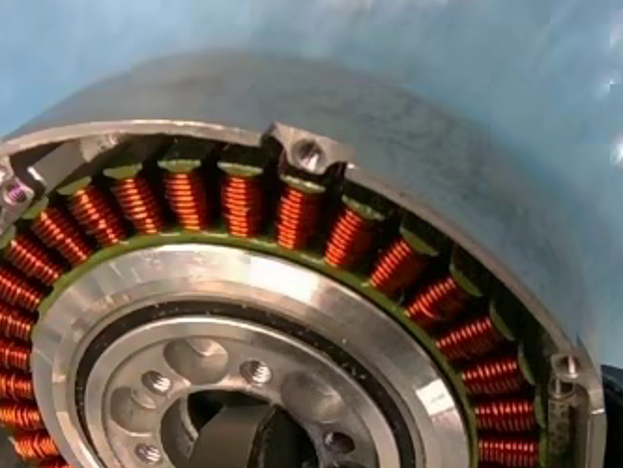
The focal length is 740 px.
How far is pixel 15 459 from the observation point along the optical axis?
4.72 inches

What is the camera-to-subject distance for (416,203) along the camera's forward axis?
7.8 centimetres

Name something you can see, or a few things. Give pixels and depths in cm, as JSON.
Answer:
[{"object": "motor housing", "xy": [333, 143], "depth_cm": 8.0}]

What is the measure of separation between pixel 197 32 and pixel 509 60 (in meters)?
0.047

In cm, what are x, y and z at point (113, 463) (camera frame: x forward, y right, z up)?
(10.7, -2.9, -3.3)

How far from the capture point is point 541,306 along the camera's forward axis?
78mm

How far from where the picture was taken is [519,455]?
9.1cm

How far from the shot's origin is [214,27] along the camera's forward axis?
11.5 cm

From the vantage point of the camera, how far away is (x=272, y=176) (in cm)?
8.6

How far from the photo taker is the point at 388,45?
0.107m

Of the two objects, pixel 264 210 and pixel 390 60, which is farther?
pixel 390 60

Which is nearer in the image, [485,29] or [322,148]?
[322,148]

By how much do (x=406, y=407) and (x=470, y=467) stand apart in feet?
0.041

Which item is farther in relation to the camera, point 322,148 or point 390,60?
point 390,60

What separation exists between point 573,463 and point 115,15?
94mm

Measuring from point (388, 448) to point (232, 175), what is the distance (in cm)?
3.9

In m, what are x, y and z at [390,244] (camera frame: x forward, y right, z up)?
(0.085, 0.009, -0.001)

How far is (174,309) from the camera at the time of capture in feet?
0.305
